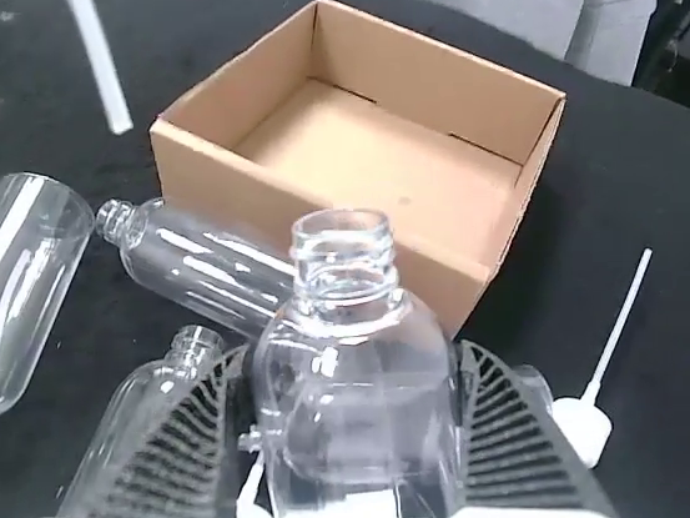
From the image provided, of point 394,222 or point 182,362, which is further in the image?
point 394,222

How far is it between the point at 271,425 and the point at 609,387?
7.42 inches

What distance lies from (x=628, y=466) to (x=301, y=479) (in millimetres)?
173

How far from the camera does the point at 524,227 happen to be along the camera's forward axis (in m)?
0.30

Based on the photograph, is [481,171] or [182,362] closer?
[182,362]

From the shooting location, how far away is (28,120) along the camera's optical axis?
305mm

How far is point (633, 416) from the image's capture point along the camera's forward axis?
240 mm

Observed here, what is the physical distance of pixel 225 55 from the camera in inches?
14.12

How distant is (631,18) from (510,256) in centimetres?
36.0

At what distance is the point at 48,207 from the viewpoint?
0.760 feet

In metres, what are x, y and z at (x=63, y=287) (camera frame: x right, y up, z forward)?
(-0.115, -0.012, 0.232)

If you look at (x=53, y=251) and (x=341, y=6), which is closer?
(x=53, y=251)

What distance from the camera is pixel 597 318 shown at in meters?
0.27

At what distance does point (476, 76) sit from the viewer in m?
0.31

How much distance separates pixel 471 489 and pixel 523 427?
0.055ft

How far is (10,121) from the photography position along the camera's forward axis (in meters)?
0.30

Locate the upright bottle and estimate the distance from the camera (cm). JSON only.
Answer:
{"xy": [342, 321], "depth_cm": 10.6}

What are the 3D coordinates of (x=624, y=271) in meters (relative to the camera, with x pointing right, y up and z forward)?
(0.142, -0.006, 0.289)
